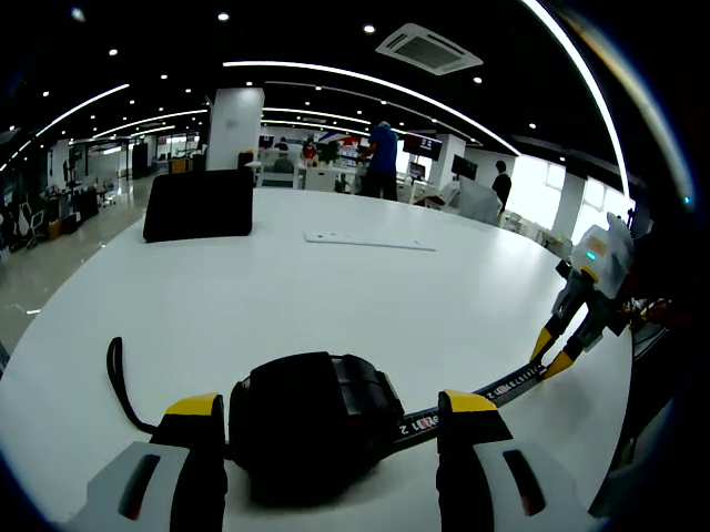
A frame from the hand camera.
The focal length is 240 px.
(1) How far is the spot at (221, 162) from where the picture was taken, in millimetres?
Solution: 4309 millimetres
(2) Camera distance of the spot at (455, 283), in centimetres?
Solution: 37.6 centimetres
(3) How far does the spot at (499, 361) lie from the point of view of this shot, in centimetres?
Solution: 21.6 centimetres
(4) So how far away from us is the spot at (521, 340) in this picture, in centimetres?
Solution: 25.4 centimetres
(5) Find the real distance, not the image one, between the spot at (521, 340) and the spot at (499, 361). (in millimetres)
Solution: 80 millimetres
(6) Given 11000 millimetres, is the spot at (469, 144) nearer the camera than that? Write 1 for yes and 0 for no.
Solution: 1
